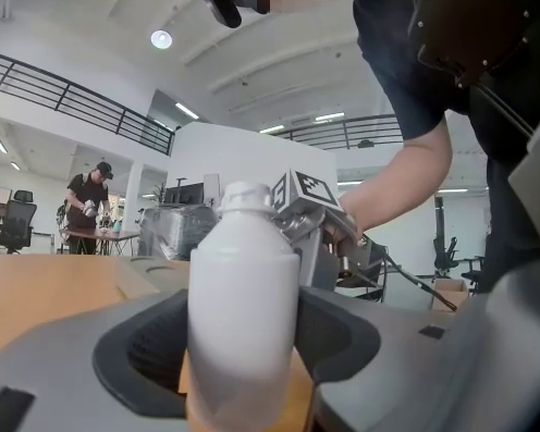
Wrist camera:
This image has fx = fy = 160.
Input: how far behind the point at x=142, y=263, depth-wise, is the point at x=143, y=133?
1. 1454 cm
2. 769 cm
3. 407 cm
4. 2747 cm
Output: 3. 407 cm
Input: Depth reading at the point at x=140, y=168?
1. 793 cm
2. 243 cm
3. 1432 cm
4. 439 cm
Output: 4. 439 cm
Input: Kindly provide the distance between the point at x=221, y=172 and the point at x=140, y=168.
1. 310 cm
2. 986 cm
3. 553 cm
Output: 1. 310 cm
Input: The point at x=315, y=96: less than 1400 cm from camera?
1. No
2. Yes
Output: 2. Yes
